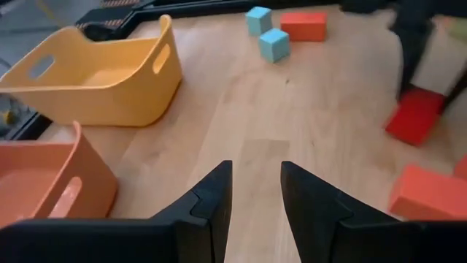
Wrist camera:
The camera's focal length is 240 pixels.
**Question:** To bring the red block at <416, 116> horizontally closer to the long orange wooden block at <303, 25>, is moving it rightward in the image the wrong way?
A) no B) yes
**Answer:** B

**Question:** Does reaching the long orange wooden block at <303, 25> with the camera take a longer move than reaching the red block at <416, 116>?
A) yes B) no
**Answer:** A

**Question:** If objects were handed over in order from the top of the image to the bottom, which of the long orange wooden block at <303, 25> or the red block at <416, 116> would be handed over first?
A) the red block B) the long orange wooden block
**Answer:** B

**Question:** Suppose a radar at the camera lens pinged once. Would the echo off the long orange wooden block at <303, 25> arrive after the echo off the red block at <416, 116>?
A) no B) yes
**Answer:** B

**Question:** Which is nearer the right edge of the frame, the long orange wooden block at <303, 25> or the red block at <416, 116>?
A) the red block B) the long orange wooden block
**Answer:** A

